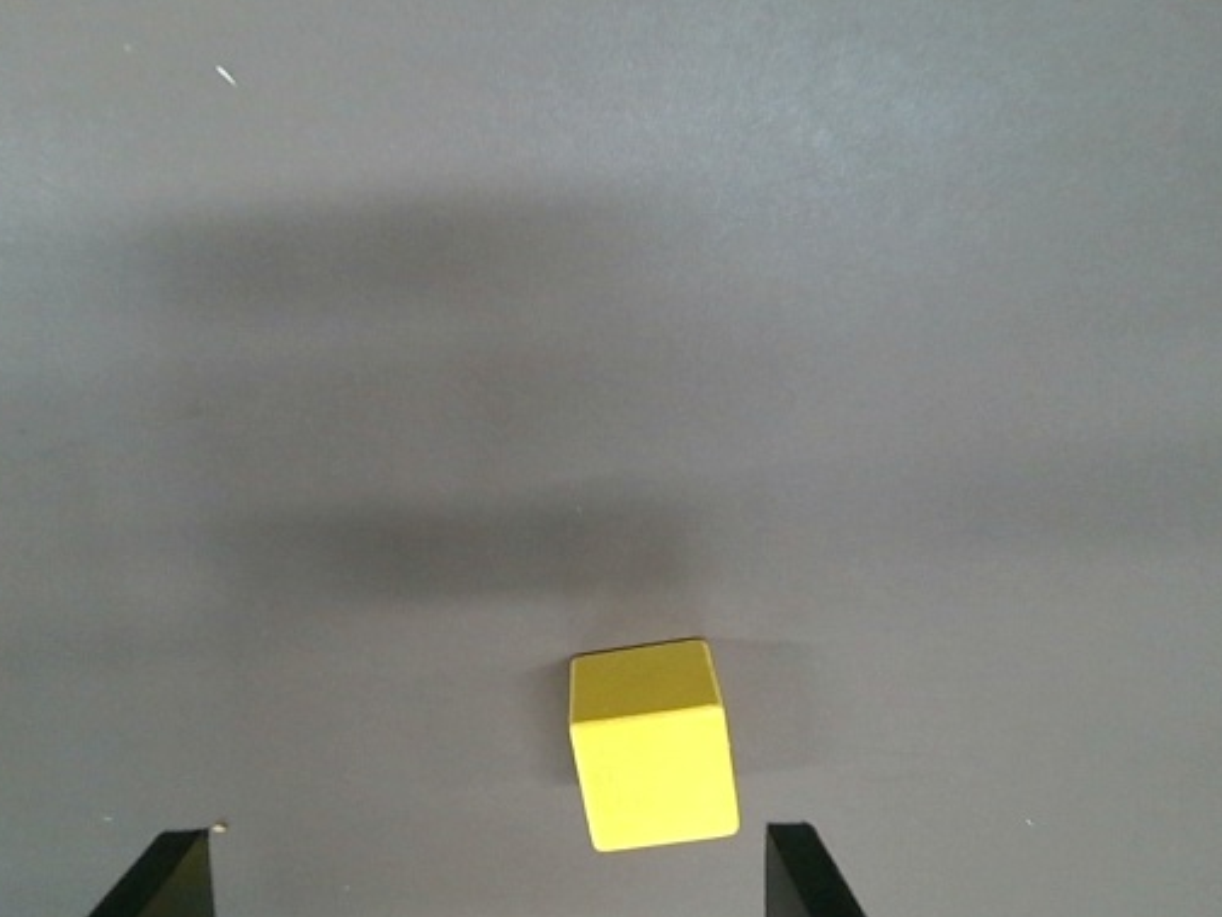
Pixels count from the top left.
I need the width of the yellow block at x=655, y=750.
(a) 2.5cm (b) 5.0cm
b
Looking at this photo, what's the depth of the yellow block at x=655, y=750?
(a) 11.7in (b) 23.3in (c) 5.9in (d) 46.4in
a
